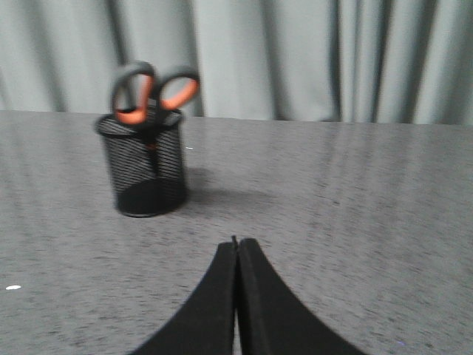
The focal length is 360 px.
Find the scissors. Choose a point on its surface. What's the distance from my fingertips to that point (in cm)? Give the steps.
Where the fingertips would meet: at (241, 268), depth ≈ 11.7 cm
Scissors: at (151, 110), depth ≈ 32.6 cm
Forward = object depth − fingertip depth = 32.6 − 11.7 = 20.9 cm
Right of the fingertips ≈ -7.9 cm
Down from the fingertips ≈ -8.5 cm
Total distance = √(forward² + right² + down²) = √(20.9² + (-7.9)² + (-8.5)²) = 23.9 cm
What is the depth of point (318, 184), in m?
0.425
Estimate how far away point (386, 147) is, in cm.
50.8
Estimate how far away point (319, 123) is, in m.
0.605
